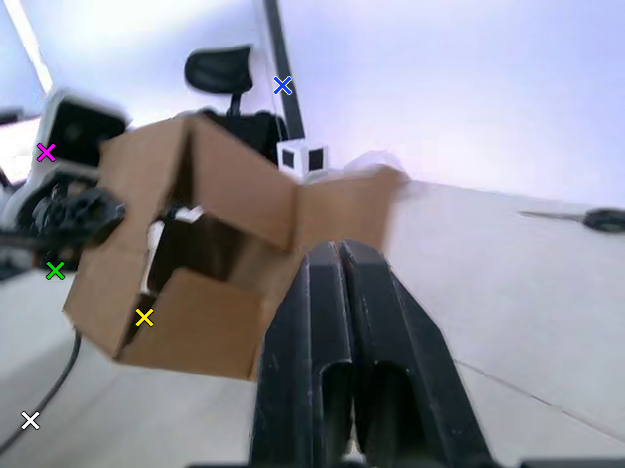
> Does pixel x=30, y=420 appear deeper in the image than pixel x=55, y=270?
Yes
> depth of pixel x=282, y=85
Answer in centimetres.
101.1
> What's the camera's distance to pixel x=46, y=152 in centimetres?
23.8
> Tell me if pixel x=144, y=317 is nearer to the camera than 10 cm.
No
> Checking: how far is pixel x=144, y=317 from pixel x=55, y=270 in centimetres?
12.1
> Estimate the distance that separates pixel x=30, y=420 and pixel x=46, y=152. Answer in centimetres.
27.7
